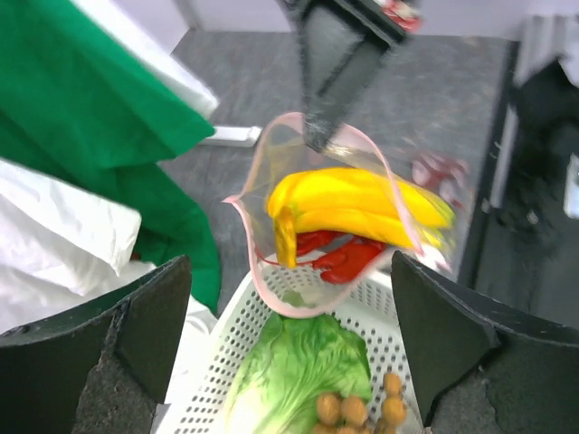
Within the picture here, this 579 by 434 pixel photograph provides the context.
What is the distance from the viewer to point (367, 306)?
43.0 centimetres

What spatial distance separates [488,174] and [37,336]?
0.532 m

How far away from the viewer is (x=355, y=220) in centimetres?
33.0

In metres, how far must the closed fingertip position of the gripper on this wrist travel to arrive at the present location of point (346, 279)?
0.187

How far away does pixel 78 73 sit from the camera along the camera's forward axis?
0.287 metres

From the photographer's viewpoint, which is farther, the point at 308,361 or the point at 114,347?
the point at 308,361

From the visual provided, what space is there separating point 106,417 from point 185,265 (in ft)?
0.213

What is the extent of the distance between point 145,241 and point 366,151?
1.235 ft

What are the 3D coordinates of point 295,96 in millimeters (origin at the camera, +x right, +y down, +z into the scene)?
(1, -226, 655)

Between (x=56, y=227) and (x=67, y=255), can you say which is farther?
(x=67, y=255)

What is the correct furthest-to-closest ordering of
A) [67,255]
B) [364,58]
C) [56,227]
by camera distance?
[67,255] > [56,227] > [364,58]

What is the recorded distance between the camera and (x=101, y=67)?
0.265 m

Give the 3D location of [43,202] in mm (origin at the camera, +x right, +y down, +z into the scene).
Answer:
(-174, -11, 243)

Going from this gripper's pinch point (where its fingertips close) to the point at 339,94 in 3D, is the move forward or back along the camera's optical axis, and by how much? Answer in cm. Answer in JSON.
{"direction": "forward", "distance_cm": 7.6}

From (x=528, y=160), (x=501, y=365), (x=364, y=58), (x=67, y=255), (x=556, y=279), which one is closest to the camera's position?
(x=501, y=365)

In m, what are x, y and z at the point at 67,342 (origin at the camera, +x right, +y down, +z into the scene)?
(-0.044, 0.024, 0.068)

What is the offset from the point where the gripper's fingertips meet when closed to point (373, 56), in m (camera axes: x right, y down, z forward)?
(0.050, -0.118, 0.066)

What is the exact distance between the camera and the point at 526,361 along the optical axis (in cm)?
6.1

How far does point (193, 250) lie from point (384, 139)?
33.9 cm

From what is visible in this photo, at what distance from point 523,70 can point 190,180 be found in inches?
22.55

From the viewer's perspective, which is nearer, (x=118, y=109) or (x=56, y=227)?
(x=56, y=227)

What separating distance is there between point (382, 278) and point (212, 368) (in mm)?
212

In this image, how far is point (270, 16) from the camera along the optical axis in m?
0.791

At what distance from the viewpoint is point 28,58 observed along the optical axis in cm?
27.2

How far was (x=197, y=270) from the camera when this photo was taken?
1.654ft

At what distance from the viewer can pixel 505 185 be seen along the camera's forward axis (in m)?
0.470

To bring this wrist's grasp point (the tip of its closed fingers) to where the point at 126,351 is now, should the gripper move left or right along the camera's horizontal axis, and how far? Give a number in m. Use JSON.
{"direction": "left", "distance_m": 0.042}
